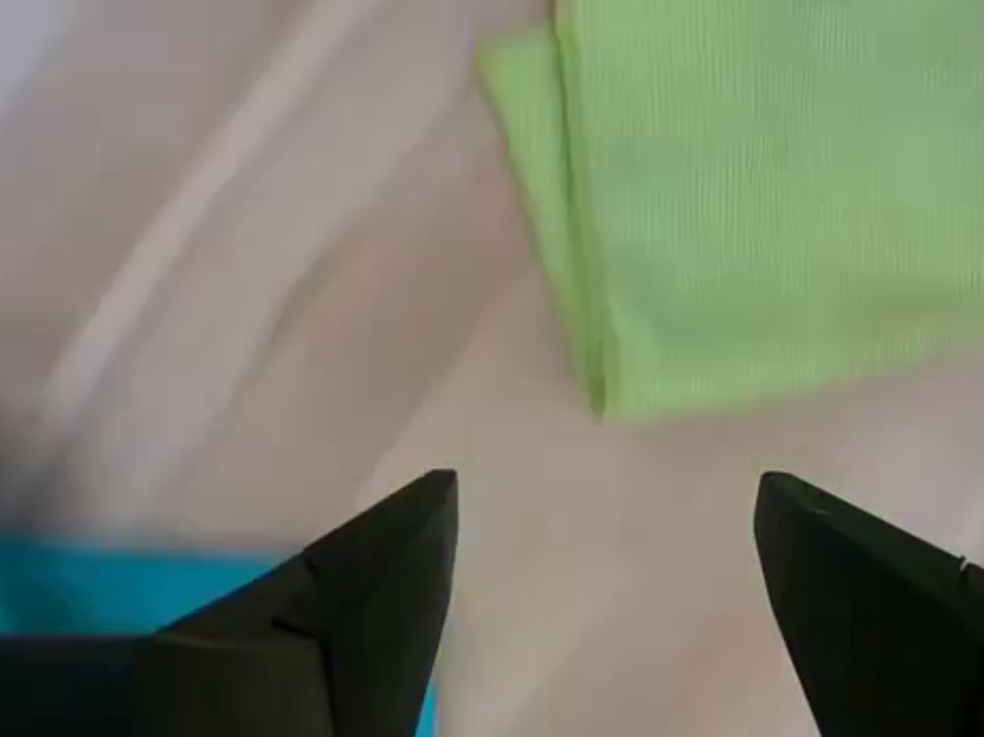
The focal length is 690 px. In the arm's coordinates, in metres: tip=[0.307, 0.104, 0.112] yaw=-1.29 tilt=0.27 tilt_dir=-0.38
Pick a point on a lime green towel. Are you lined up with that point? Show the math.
Lime green towel: at (782, 150)
Spot straight below the gripper: (521, 399)
Gap right in the image ~ 0.087 m
Gap up in the image ~ 0.081 m
Image right, in the arm's axes = (cos(yaw), sin(yaw)) = (cos(-1.29), sin(-1.29)) = (0.277, -0.961)
Image up, in the arm's axes = (-sin(yaw), cos(yaw)) = (0.961, 0.277)
Move = gap right * image right + gap up * image up = 0.087 * (0.277, -0.961) + 0.081 * (0.961, 0.277) = (0.102, -0.061) m
Target = tip + move = (0.307, 0.104) + (0.102, -0.061) = (0.409, 0.043) m
Distance to move = sqrt(0.102**2 + (-0.061)**2) = 0.119 m
Lined up (within 0.02 m)? 0.119 >= 0.02, so no
